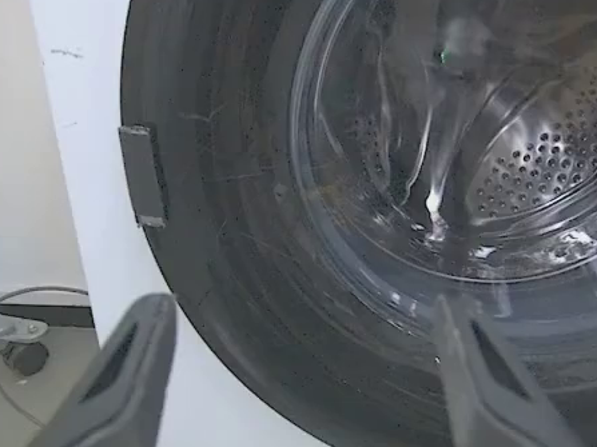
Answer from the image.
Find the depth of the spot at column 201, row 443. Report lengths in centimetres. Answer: About 51.5 cm.
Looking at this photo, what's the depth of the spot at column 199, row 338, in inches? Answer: About 18.7 in.
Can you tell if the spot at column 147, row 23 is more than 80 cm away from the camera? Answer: No.
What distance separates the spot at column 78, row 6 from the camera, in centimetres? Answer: About 39.5 cm.
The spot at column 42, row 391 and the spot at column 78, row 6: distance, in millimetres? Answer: About 749 mm.
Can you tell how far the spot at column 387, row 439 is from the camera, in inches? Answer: About 17.6 in.
